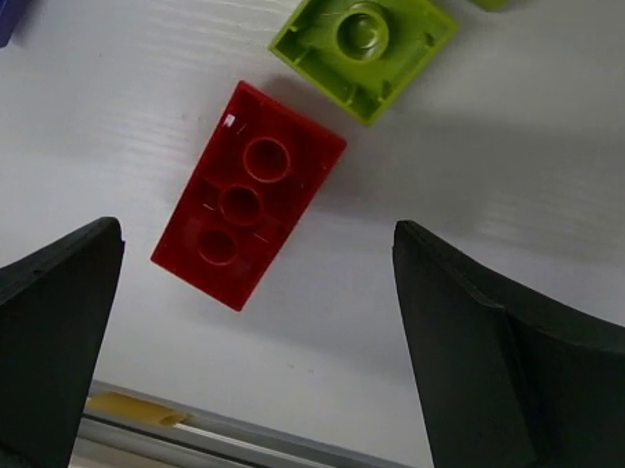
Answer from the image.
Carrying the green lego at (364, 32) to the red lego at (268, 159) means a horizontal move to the left in the frame.
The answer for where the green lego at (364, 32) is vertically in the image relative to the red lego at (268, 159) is up.
